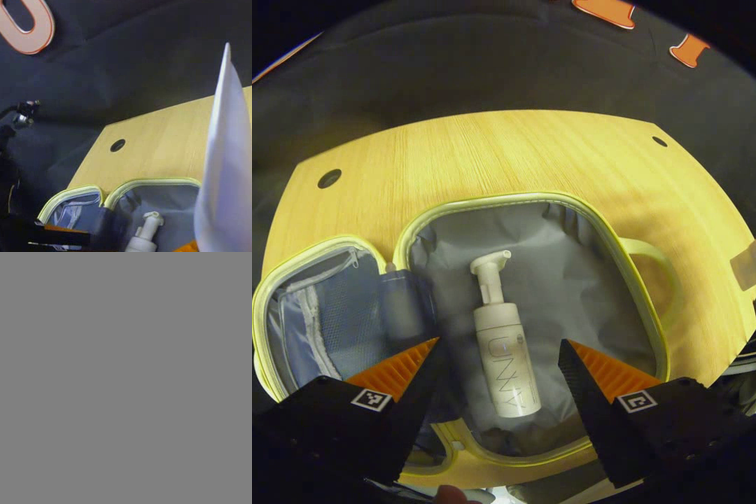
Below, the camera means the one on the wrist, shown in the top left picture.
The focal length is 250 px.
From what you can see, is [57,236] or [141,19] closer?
[57,236]

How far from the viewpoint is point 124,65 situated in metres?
0.594

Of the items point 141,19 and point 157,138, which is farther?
point 157,138

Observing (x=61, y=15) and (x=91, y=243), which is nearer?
(x=91, y=243)

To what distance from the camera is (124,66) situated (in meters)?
0.596

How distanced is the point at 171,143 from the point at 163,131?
0.066 metres

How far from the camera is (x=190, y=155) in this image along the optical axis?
49.7 cm

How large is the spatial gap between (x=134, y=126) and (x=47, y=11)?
18.10 inches

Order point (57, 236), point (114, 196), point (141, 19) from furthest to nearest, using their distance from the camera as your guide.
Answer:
point (141, 19) > point (114, 196) > point (57, 236)

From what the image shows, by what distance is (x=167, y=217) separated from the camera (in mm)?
379

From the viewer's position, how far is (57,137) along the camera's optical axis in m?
0.852

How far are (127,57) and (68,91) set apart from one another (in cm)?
23.4

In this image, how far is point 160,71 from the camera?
0.580m

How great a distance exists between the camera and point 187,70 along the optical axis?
556 millimetres

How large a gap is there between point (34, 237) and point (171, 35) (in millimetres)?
491

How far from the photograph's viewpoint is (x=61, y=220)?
526mm

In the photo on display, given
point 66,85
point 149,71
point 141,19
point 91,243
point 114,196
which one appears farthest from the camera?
point 66,85

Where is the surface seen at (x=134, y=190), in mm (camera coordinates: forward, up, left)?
(430, -131, -11)

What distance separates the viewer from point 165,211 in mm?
392

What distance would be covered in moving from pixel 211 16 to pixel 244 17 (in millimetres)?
68

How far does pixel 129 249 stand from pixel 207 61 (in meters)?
0.469

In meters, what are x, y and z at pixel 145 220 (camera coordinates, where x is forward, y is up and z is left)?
(0.378, -0.176, -0.023)

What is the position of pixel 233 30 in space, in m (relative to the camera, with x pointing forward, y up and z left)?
(0.435, 0.234, -0.207)
